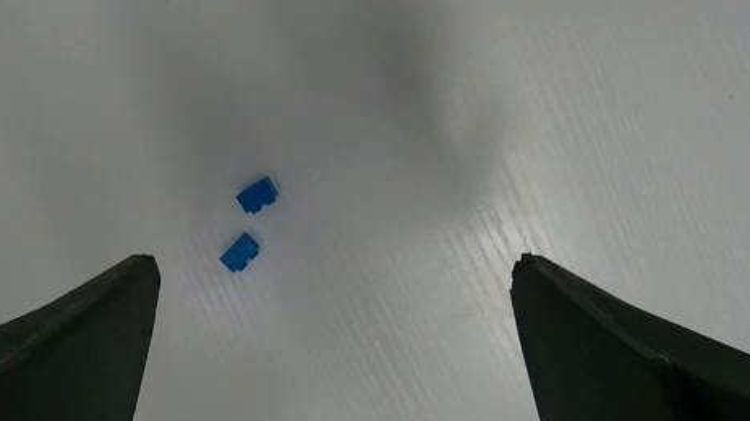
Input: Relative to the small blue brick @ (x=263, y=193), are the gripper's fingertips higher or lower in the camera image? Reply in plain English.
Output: The gripper's fingertips are lower in the camera image.
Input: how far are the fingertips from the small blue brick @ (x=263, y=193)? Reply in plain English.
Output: Straight-line range from the fingertips to the small blue brick @ (x=263, y=193): 14.2 centimetres.
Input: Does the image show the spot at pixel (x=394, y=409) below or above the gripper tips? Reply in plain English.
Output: The spot at pixel (x=394, y=409) appears below the gripper tips in the image.
